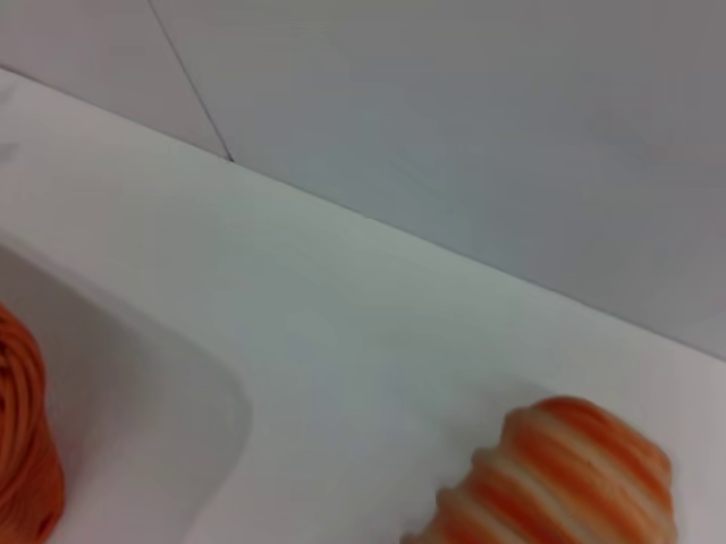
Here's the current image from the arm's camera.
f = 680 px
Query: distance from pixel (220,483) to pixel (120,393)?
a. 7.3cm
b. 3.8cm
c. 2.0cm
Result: a
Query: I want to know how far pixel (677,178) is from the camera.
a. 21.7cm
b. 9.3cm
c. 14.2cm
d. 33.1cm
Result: a
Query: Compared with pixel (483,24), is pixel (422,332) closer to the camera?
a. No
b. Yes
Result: a
